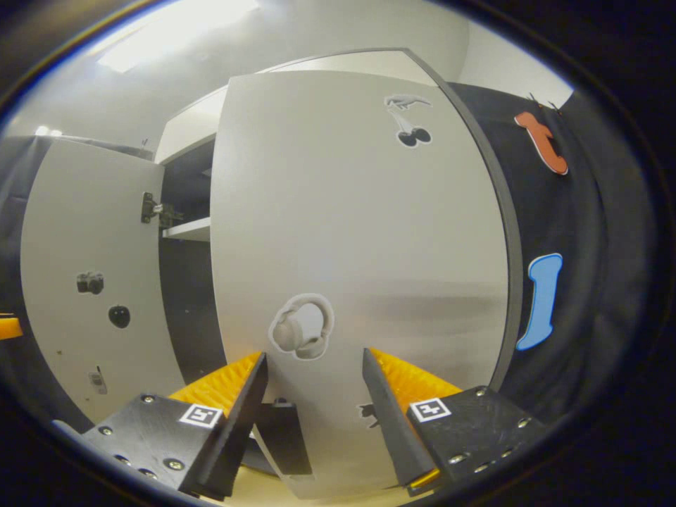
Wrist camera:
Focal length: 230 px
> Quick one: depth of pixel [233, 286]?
141 millimeters
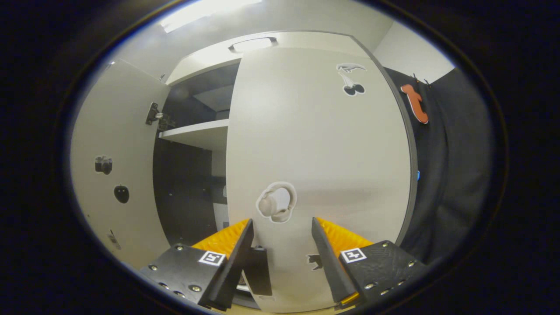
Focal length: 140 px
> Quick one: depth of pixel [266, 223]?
141 millimeters
